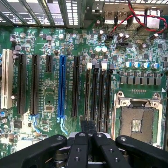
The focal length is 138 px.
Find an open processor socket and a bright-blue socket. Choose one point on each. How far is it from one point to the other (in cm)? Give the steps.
Open processor socket: pixel (138, 120), depth ≈ 20.7 cm
Bright-blue socket: pixel (62, 87), depth ≈ 20.4 cm
Gap across the image ≈ 12.4 cm
Depth gap = 20.7 - 20.4 = 0.3 cm
Straight-line distance = √(gap across the image² + depth gap²) = √(12.4² + 0.3²) = 12.4 cm
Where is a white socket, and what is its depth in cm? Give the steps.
Pixel: (6, 78)
Opposite edges: (6, 108), (8, 49)
Apparent size = √((8 - 6)² + (108 - 49)²) = 59 px
Real size ≈ 8.4 cm
Distance from the camera = focal length · real size / apparent size = 138 · 8.4 / 59 = 19.6 cm
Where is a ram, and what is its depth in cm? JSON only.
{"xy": [95, 101], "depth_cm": 20.5}
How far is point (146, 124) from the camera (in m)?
0.208
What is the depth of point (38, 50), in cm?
20.6
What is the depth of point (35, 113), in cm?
20.1
